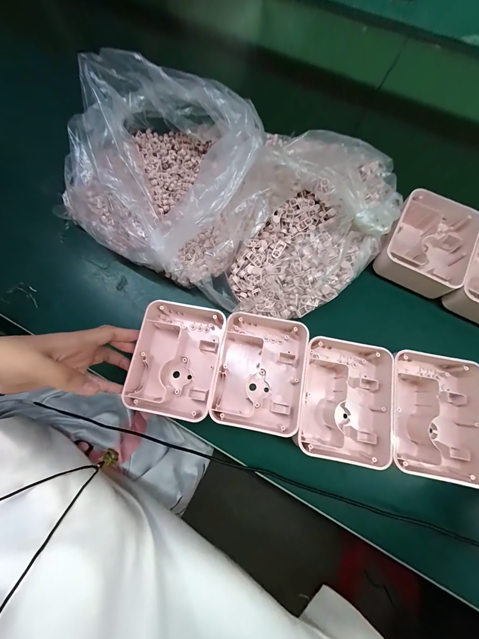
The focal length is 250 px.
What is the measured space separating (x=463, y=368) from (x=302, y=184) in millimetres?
312

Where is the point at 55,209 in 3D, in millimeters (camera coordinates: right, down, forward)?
(-269, -160, 370)

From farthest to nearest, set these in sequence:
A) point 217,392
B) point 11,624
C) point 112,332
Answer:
1. point 217,392
2. point 112,332
3. point 11,624

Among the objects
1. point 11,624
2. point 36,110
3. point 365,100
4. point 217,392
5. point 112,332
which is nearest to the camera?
point 11,624

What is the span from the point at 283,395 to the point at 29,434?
0.863ft

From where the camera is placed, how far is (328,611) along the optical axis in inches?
8.40

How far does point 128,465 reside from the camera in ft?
1.176

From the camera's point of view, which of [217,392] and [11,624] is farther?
[217,392]

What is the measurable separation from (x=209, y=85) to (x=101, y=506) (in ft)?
1.540

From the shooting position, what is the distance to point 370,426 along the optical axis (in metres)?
0.300

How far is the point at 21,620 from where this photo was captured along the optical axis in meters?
0.137

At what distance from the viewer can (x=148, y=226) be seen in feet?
1.051

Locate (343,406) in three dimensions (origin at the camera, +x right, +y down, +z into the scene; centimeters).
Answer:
(12.4, 10.4, 30.3)

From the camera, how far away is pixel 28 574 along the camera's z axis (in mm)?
153

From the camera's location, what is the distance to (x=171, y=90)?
0.321 metres

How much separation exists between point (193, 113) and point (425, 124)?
40.2cm

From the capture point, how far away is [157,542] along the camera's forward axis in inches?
9.09

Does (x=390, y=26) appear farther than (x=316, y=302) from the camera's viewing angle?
Yes

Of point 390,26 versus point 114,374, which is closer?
point 114,374

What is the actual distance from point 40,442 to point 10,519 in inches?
2.98

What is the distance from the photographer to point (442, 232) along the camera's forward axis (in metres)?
0.366

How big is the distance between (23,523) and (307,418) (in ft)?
0.870

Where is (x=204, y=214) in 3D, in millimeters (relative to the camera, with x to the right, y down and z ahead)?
(-41, -122, 295)
